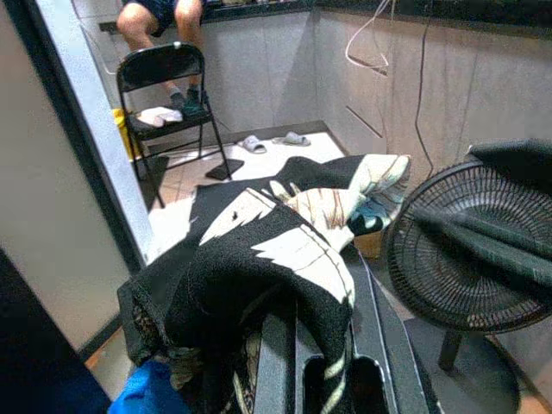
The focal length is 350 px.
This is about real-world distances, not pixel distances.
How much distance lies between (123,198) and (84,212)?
14.7 cm

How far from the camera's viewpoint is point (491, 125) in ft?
2.61

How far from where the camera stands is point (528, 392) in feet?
2.72

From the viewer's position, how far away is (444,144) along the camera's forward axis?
38.92 inches

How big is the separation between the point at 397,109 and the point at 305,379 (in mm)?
1294

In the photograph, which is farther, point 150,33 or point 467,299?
point 150,33

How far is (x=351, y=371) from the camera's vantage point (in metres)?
0.06

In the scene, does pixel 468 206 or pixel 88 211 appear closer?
pixel 468 206

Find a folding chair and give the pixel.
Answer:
[167,83]

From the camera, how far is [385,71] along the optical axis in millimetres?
1272

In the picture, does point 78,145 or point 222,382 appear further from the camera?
point 78,145

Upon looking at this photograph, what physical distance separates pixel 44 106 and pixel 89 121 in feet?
0.38

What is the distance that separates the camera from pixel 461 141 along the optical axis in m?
0.91

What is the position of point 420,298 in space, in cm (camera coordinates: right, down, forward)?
(26.5, 16.9, 66.3)

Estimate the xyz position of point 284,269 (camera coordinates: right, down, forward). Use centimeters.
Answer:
(0.1, 1.2, 6.9)

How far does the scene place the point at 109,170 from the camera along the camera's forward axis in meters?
1.00

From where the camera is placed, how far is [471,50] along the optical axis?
0.82m

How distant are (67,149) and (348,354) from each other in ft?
3.24
